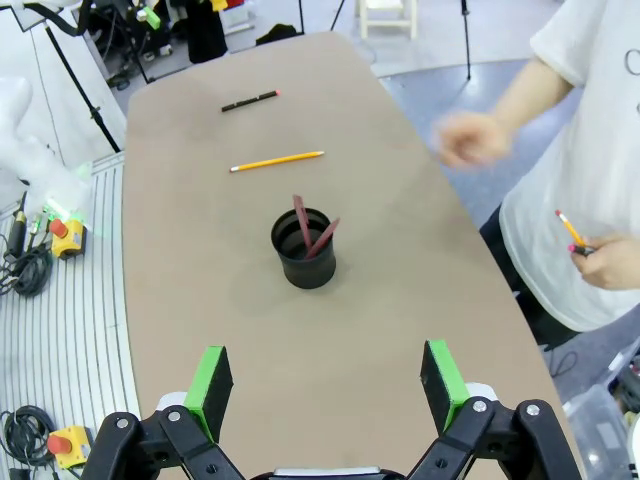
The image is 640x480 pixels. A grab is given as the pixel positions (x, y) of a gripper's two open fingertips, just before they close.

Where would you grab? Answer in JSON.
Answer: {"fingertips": [[294, 240], [337, 255]]}

